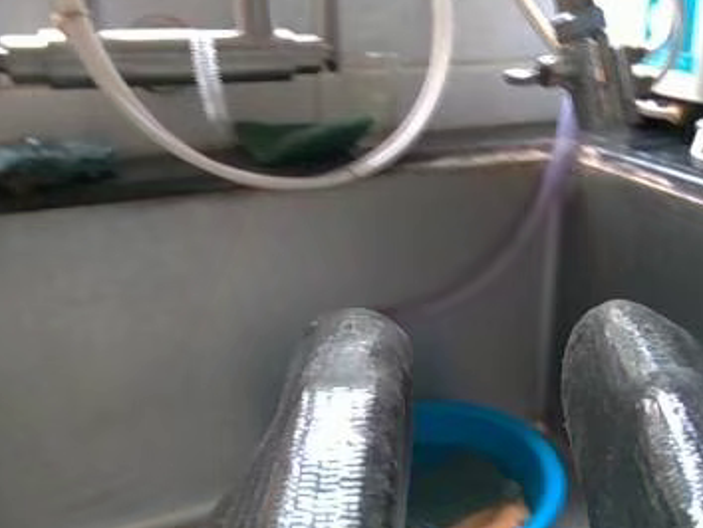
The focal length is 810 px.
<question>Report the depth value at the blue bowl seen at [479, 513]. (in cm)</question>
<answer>46.2</answer>
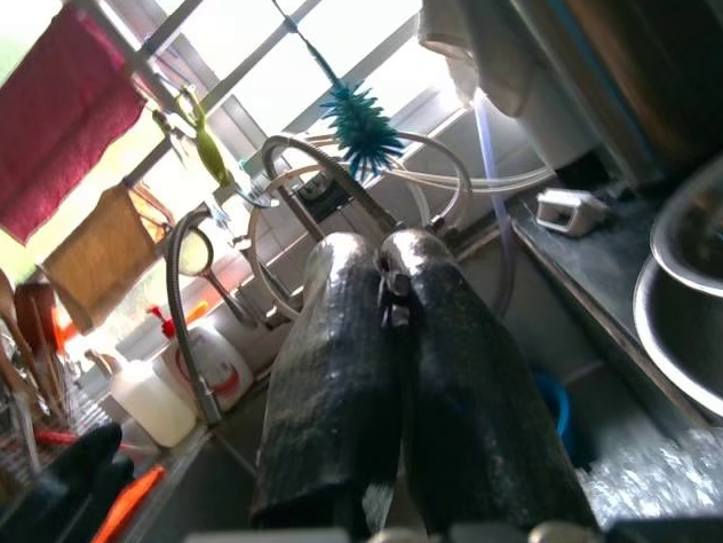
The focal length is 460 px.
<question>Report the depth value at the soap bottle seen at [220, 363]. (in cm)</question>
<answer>66.7</answer>
